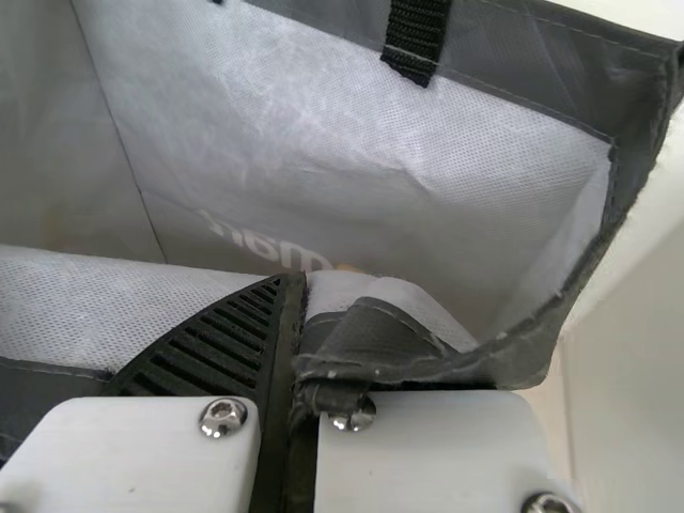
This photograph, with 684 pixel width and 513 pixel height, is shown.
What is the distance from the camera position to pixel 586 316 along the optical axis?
44.4 cm

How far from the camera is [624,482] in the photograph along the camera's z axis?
0.33m

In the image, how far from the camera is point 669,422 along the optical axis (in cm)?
29.9

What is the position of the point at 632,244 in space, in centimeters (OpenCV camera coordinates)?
(26.1, -1.1, 37.4)

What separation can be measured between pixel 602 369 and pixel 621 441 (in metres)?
0.07

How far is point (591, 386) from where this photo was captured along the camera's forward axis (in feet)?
1.33

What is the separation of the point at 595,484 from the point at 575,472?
0.04 metres

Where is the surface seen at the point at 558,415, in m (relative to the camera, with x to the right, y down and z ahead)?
(0.231, 0.171, 0.447)

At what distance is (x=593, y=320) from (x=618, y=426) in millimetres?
112

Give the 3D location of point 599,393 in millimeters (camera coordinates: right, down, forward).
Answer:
(241, 130, 391)

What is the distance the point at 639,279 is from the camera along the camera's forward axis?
1.204 feet

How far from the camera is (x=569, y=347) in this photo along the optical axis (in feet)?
1.53

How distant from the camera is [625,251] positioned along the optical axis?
382mm

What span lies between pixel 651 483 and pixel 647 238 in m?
0.20

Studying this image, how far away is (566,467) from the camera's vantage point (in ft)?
1.37

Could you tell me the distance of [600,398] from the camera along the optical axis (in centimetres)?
38.8
